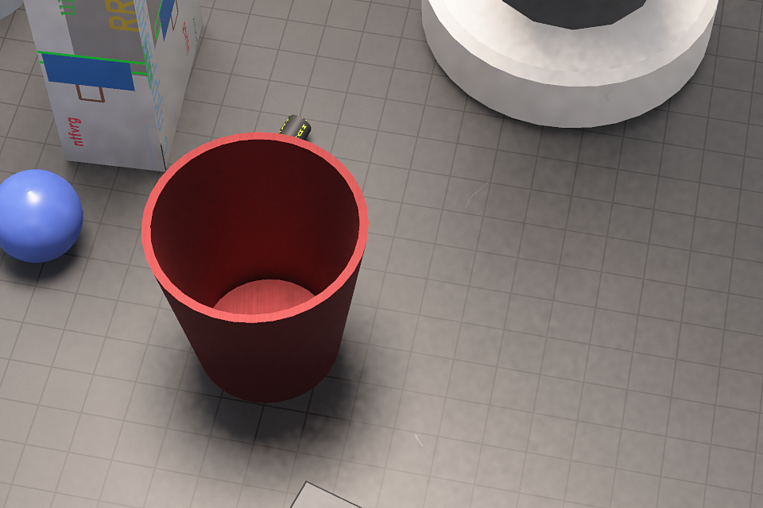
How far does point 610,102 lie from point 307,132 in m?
0.120

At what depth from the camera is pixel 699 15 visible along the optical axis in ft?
2.325

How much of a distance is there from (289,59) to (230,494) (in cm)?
19.5

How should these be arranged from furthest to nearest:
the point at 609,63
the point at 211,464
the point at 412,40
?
the point at 412,40, the point at 609,63, the point at 211,464

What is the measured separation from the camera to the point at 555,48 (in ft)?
2.297

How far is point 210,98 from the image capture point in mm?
732

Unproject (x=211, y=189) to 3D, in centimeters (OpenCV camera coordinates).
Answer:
(-6.0, -2.3, 63.6)

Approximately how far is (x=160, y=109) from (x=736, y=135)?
22.8 centimetres

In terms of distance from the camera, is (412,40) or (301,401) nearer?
(301,401)

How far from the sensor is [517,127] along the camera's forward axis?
0.724 m

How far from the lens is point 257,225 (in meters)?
0.658

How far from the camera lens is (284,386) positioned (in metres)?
0.645

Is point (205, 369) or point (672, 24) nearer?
point (205, 369)

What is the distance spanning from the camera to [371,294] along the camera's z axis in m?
0.683

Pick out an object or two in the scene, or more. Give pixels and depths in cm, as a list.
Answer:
- ball [38,216]: 66.4 cm

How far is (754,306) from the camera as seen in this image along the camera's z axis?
679 mm

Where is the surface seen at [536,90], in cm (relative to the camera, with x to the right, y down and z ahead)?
(6.0, -6.3, 70.2)

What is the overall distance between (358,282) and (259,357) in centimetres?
8.1
